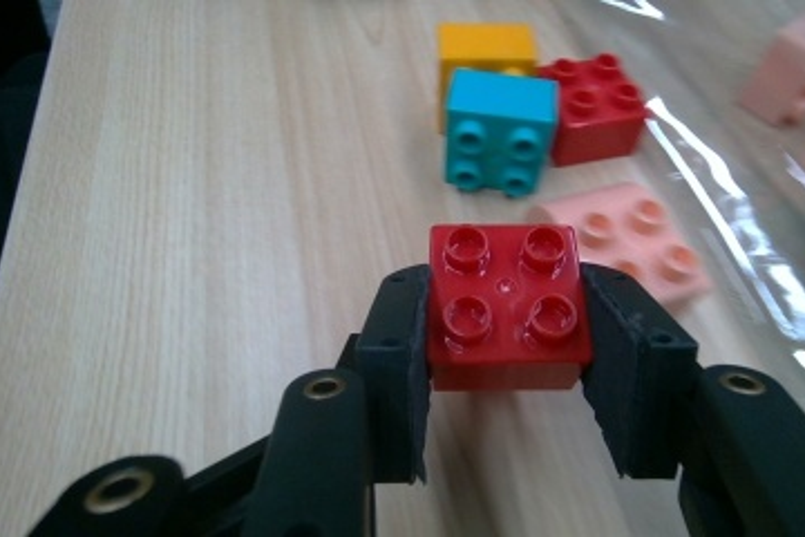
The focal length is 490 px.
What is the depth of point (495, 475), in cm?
11.7
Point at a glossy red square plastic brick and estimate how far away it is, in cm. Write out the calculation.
Location: (506, 307)
Edges: (509, 224), (509, 388)
Size in pixels = 388 - 224 = 164 px
True size ≈ 3.4 cm
Distance from the camera = focal length * true size / size in pixels = 490 * 3.4 / 164 = 10.2 cm
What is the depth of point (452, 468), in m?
0.12
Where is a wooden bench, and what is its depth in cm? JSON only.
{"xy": [191, 224], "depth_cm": 15.0}
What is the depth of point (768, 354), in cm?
13.7
